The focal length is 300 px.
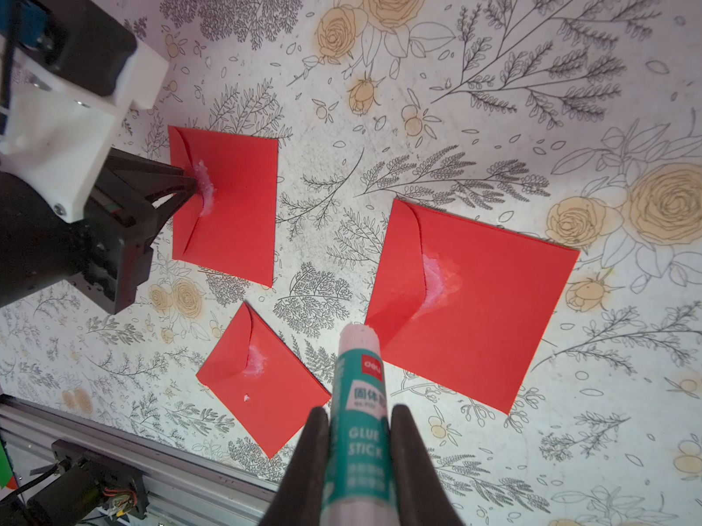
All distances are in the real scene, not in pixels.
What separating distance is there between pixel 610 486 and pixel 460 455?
0.089 metres

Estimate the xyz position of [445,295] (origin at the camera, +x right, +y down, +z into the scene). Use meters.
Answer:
(0.063, 0.020, 0.194)

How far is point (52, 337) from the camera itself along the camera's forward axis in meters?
0.408

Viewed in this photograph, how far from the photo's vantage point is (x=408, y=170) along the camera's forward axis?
0.187 metres

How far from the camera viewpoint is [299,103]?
20.3 centimetres

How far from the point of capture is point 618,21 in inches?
5.27

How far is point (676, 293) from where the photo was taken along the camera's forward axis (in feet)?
0.485

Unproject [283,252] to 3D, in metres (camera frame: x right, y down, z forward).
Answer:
(-0.054, -0.008, 0.236)

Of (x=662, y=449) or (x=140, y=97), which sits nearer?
(x=140, y=97)

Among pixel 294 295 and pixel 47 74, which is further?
pixel 294 295

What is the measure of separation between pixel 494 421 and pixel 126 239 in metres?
0.247

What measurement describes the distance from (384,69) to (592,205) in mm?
138

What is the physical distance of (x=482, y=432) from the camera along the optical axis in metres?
0.207

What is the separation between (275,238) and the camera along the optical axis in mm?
236

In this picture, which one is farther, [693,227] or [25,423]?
[25,423]

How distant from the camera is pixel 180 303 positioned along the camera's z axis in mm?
296

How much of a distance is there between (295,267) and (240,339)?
0.307 feet

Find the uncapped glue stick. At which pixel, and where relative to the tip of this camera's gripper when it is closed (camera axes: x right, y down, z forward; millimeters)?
(359,382), offset (0, -18, -13)
